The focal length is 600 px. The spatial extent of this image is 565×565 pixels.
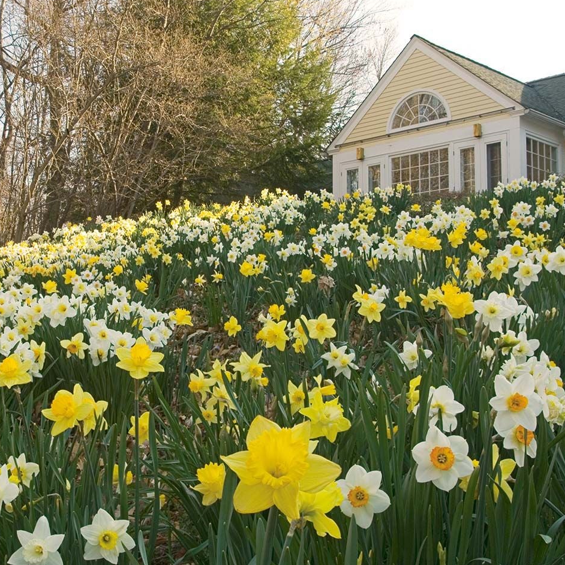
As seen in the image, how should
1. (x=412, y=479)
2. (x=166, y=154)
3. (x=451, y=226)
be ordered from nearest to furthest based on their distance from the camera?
1. (x=412, y=479)
2. (x=451, y=226)
3. (x=166, y=154)

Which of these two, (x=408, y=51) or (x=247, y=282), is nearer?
(x=247, y=282)

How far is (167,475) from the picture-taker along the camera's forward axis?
4.94 ft

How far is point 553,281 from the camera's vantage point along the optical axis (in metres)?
2.82

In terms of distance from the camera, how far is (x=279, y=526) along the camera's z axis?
106 centimetres

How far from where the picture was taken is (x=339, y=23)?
2322 cm

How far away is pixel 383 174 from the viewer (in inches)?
683

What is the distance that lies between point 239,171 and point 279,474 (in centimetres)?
1830

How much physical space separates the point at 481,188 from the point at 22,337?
46.6ft

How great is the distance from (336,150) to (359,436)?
17.6m

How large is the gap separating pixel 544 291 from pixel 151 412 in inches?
79.6

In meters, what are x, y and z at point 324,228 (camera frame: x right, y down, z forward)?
(0.42, -0.54, 5.96)

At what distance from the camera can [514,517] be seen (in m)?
1.02

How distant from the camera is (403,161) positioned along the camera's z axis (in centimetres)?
1707

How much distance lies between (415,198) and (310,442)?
36.1 ft

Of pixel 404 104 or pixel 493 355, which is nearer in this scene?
pixel 493 355

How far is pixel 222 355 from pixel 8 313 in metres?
1.18

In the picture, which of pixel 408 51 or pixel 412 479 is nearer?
pixel 412 479

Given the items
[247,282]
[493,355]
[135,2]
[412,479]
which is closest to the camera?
[412,479]

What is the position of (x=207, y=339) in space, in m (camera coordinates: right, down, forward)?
(-0.32, 0.24, 2.55)

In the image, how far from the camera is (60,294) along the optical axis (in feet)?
13.8

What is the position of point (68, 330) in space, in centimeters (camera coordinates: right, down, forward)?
(-100, 22, 279)

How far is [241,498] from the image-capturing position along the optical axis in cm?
64
